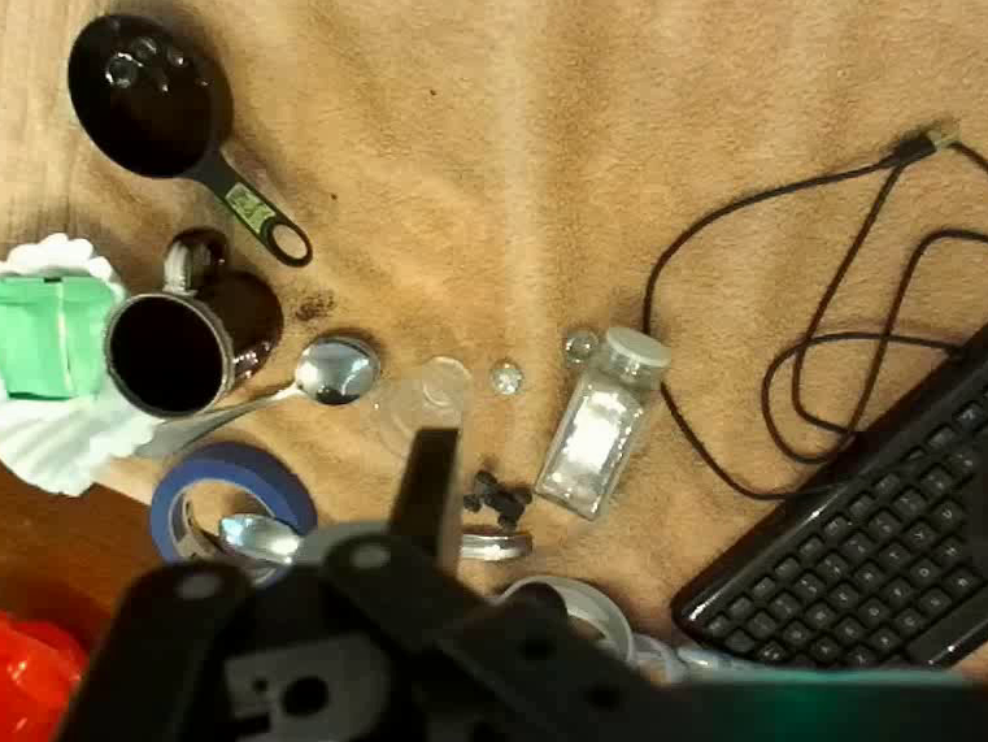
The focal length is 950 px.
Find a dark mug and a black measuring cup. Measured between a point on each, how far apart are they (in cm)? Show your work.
Dark mug: at (194, 334), depth ≈ 53.7 cm
Black measuring cup: at (147, 87), depth ≈ 55.6 cm
Gap in the image plane ≈ 14.8 cm
Depth gap = 55.6 - 53.7 = 1.9 cm
Distance = √(gap in the image plane² + depth gap²) = √(14.8² + 1.9²) = 14.9 cm
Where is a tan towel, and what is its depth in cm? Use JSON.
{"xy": [534, 68], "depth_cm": 51.5}
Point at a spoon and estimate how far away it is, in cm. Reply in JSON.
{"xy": [338, 369], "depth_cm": 57.7}
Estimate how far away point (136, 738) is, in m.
0.085
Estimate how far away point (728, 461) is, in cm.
56.0
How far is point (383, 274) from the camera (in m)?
0.571
